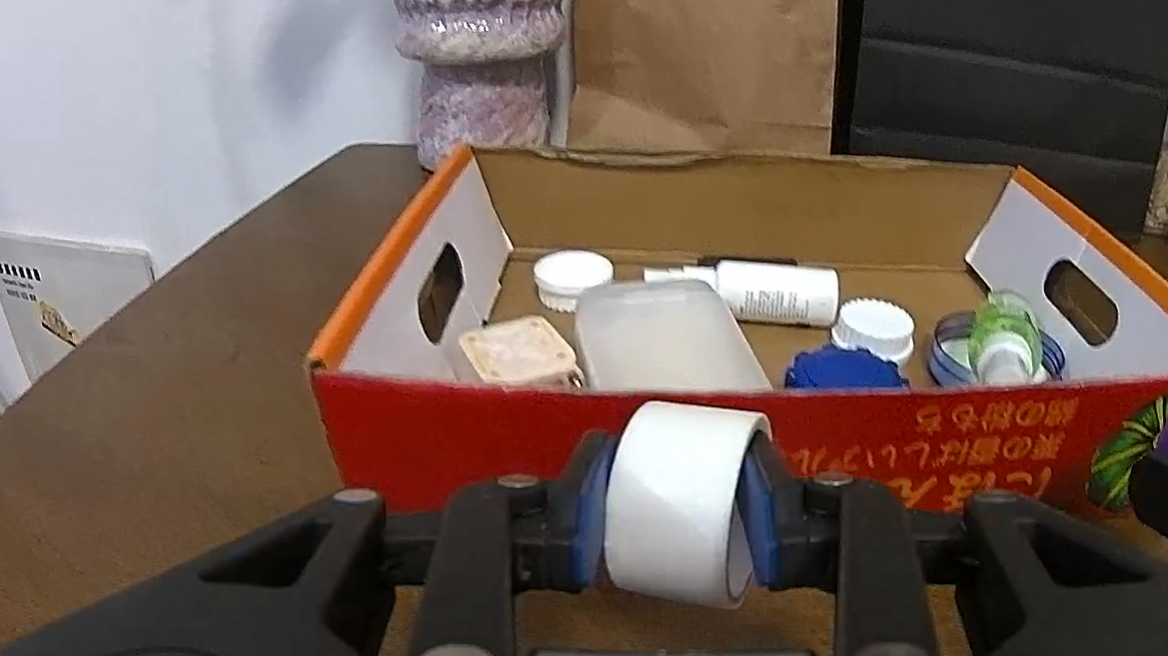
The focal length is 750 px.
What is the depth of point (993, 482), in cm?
23.2
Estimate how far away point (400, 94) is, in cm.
65.6
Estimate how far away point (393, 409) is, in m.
0.205
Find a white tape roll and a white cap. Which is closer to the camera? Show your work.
White tape roll: pixel (673, 528), depth ≈ 11.8 cm
White cap: pixel (873, 325), depth ≈ 35.4 cm
Compare the depths: 11.8 < 35.4
Closer to the camera: white tape roll
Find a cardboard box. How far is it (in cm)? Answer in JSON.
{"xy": [912, 235], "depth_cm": 44.0}
